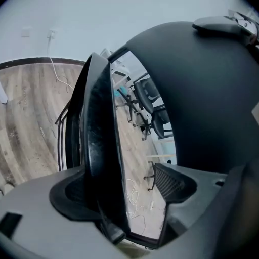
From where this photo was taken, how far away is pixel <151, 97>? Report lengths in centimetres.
140.8 centimetres
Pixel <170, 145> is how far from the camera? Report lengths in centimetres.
228.5 centimetres
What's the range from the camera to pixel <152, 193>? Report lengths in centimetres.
155.5 centimetres
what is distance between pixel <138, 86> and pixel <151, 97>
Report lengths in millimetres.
560 millimetres
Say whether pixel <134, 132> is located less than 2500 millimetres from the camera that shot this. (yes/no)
yes
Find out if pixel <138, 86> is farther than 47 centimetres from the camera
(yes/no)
yes
